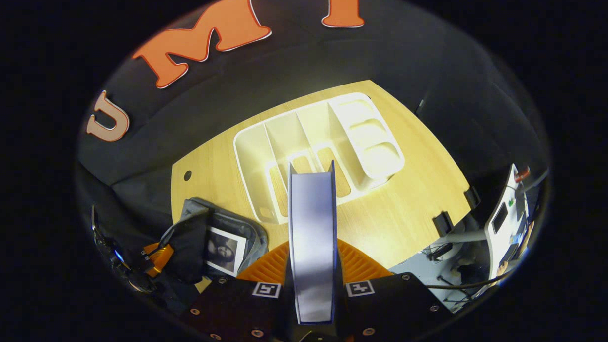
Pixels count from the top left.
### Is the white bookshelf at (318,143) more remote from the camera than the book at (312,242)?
yep

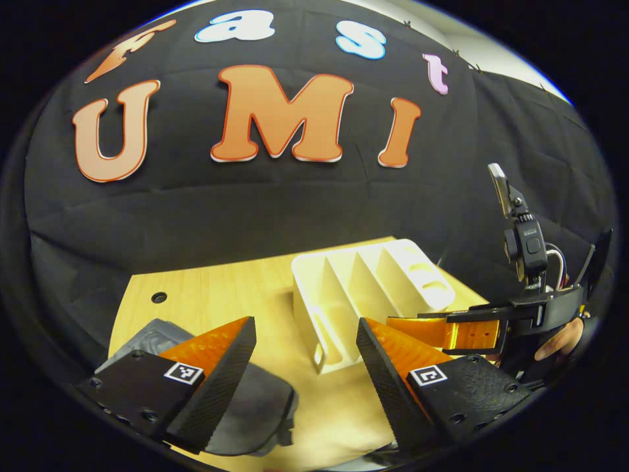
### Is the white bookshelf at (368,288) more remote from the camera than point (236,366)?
yep

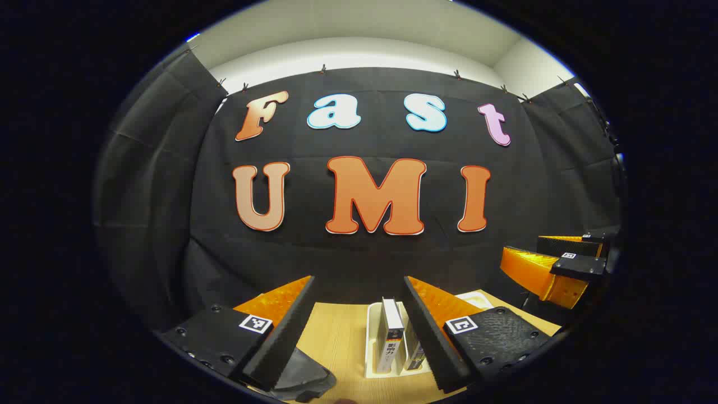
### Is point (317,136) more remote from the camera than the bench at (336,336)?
yep

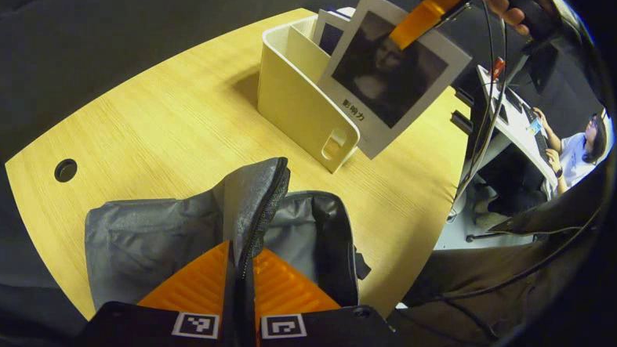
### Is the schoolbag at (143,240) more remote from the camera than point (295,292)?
yep

